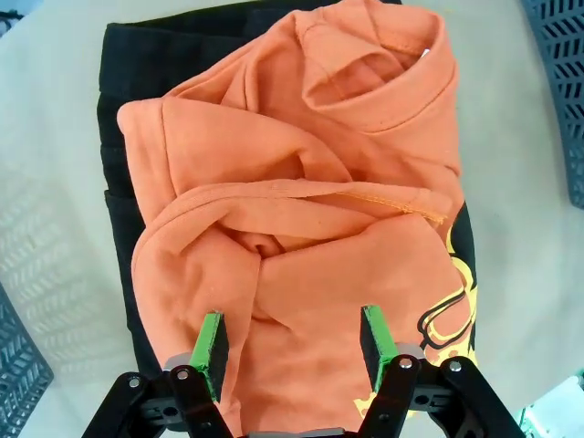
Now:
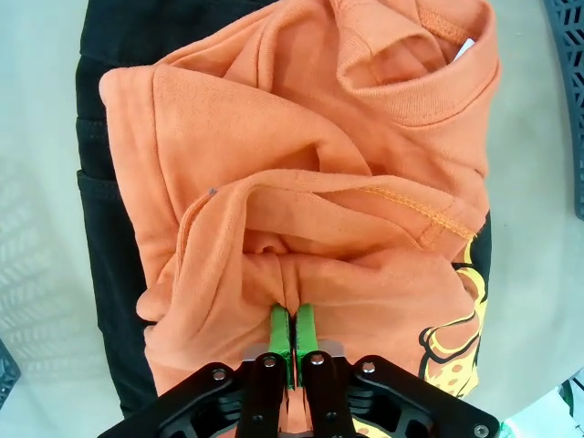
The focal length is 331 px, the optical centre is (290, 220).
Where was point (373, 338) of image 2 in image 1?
hidden
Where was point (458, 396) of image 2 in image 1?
hidden
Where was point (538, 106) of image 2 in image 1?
[523, 101]
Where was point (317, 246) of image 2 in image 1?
[306, 245]
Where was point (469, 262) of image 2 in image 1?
[452, 251]
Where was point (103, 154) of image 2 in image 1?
[125, 176]
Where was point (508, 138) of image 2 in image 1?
[494, 135]
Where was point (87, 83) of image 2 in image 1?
[106, 115]
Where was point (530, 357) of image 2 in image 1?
[538, 346]
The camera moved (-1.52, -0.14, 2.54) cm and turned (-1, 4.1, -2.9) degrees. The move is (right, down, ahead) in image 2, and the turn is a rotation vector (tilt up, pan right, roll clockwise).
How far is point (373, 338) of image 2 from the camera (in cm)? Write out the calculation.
Match in image 1: hidden, so can't triangulate
Depth by eye: about 14.5 cm
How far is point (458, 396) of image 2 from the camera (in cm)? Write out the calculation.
Match in image 1: hidden, so can't triangulate
Depth by eye: about 16.5 cm
